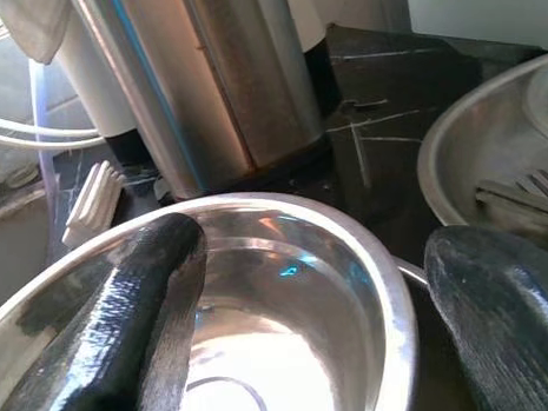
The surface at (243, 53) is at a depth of 0.271 m.
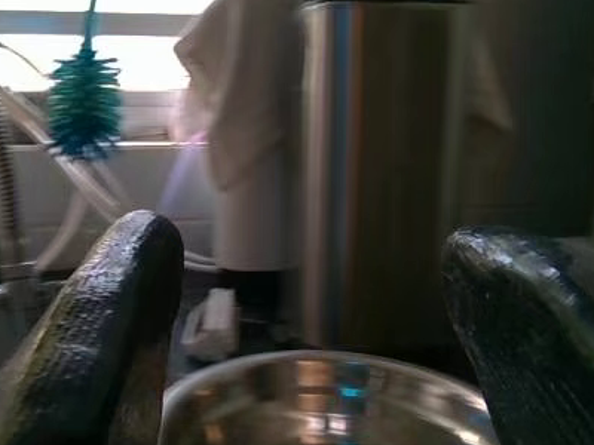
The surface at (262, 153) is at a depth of 0.473 m.
